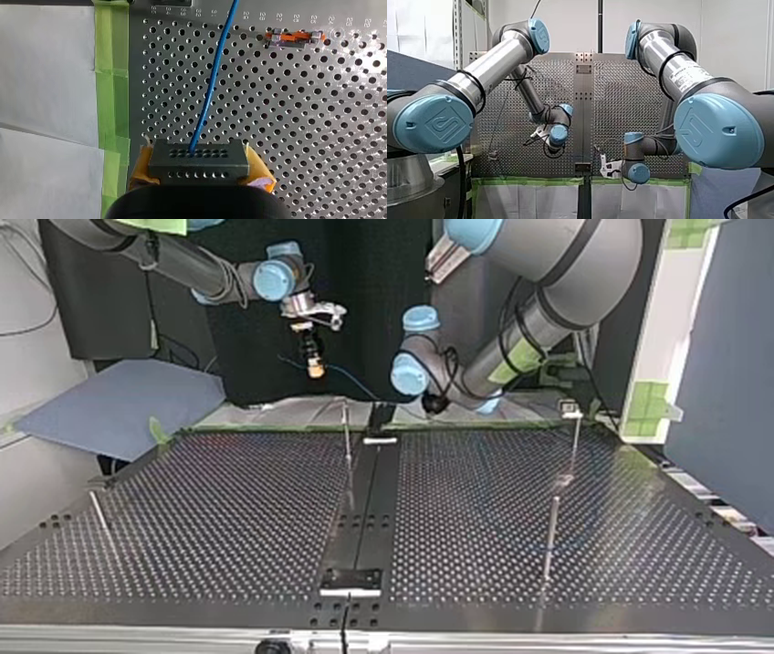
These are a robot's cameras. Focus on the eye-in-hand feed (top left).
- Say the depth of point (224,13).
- 13.6 in
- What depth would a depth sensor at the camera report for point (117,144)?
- 16.7 in
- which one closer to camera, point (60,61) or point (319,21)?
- point (319,21)
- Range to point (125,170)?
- 17.1 in
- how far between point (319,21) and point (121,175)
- 14.0 in
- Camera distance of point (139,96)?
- 15.6 in
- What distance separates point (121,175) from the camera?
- 17.3 in
